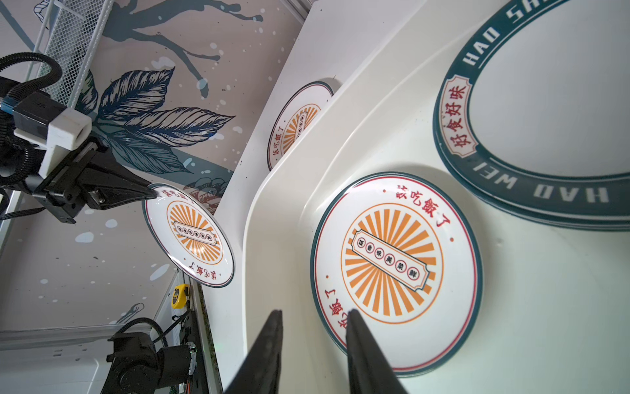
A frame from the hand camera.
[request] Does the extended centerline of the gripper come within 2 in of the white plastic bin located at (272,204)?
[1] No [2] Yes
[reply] 1
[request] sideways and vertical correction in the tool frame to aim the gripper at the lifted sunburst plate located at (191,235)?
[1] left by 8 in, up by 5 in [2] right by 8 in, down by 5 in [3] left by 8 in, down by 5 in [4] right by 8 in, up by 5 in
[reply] 3
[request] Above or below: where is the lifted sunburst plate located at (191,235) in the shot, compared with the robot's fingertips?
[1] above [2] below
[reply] 1
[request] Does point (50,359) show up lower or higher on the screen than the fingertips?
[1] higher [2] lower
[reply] 2
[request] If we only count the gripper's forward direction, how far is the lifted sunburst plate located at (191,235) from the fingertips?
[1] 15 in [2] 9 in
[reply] 2
